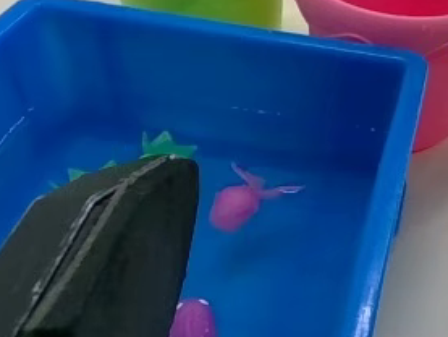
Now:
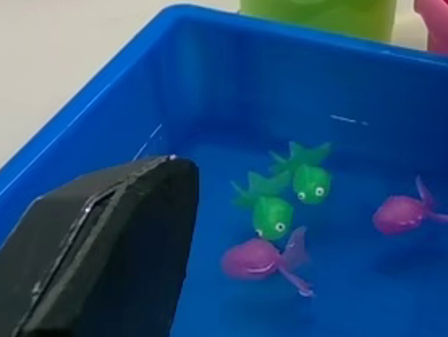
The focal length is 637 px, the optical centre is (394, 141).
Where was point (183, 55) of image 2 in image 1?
[43, 47]
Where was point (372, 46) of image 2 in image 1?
[240, 29]
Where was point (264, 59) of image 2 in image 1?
[130, 48]
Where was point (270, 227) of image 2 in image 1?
hidden
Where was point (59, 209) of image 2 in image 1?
on the gripper
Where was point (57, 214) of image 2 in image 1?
on the gripper
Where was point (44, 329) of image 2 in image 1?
on the gripper
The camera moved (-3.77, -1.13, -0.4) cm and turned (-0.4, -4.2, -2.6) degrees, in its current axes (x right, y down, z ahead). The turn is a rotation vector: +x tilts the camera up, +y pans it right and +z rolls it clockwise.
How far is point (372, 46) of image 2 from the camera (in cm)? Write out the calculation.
Same point in image 1: (240, 29)
Lens distortion: small
With the camera's turn undone = (240, 29) rotated by (0.4, 4.2, 2.6) degrees = (294, 20)
Parallax in x = 294 − 372 = -78 px
Pixels from centre = 294 − 394 = -100 px
Depth = (focal length × move right − pixels from centre × move ahead) / parallax = (637 × (-3.77) − (-100) × (-0.4)) / (-78) = (-2401.49 − 40) / (-78) = -2441.49 / (-78) = 31.3 cm
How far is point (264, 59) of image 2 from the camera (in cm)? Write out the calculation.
Same point in image 1: (130, 48)
Lens distortion: small
With the camera's turn undone = (130, 48) rotated by (0.4, 4.2, 2.6) degrees = (187, 35)
Parallax in x = 187 − 264 = -77 px
Pixels from centre = 187 − 394 = -207 px
Depth = (focal length × move right − pixels from centre × move ahead) / parallax = (637 × (-3.77) − (-207) × (-0.4)) / (-77) = (-2401.49 − 82.8) / (-77) = -2484.29 / (-77) = 32.3 cm
